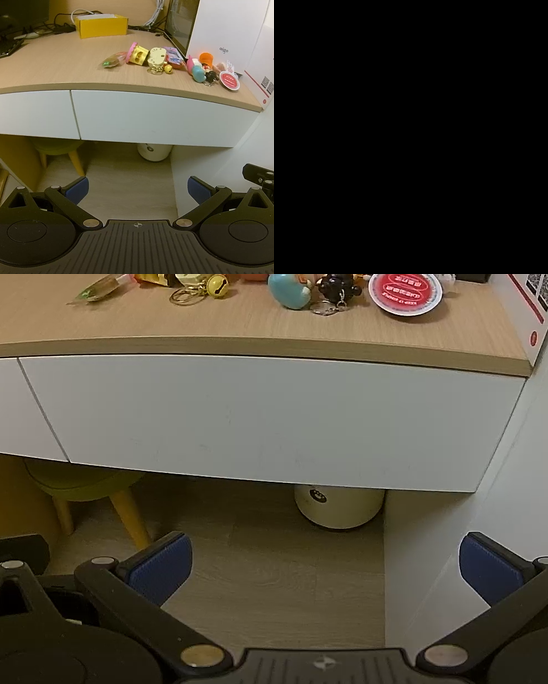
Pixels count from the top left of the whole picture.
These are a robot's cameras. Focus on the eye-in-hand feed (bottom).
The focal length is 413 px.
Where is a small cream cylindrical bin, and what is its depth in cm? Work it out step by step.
Location: (339, 506)
Edge pixels: (297, 506), (379, 511)
Apparent span = √((379 − 297)² + (511 − 506)²) = 82 px
Physical span ≈ 21.2 cm
Distance from the camera = focal length × physical span / apparent span = 413 × 21.2 / 82 = 106.8 cm
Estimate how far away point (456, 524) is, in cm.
46.1
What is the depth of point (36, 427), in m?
0.37
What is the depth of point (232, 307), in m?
0.31
